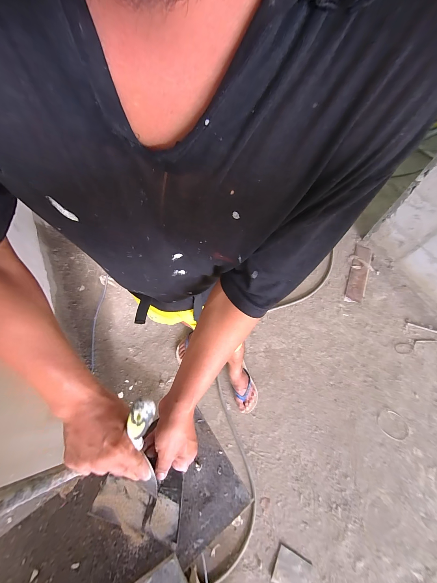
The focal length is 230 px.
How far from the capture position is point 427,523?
972mm

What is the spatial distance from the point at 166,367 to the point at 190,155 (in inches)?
48.54

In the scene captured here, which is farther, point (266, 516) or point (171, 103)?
point (266, 516)

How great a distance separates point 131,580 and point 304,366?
112.8 centimetres

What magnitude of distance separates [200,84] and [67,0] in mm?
68

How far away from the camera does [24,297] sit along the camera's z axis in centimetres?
27.4

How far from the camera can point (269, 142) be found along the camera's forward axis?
16.0 cm

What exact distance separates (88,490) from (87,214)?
1.451 ft

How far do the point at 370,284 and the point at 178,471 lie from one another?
5.268ft

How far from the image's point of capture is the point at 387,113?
0.479 ft

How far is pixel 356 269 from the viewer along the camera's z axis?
1532 mm

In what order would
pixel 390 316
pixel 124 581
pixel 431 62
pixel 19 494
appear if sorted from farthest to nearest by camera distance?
pixel 390 316 > pixel 19 494 > pixel 124 581 > pixel 431 62

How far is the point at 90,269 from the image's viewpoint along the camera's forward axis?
1.566 m

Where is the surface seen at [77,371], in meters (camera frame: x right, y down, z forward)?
(-0.189, 0.107, 0.301)

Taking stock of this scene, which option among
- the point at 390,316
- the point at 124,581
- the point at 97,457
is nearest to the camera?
the point at 97,457

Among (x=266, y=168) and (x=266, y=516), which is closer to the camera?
(x=266, y=168)

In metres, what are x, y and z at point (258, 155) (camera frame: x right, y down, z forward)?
(0.029, -0.100, 0.165)

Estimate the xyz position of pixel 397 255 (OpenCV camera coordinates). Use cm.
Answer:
(110.1, -22.1, 138.5)

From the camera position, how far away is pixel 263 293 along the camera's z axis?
1.072 feet

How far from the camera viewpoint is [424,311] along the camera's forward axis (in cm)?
146.0

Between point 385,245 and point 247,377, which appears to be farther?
point 385,245

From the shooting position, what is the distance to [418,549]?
3.059 feet

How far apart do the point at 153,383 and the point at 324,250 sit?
118.2 centimetres
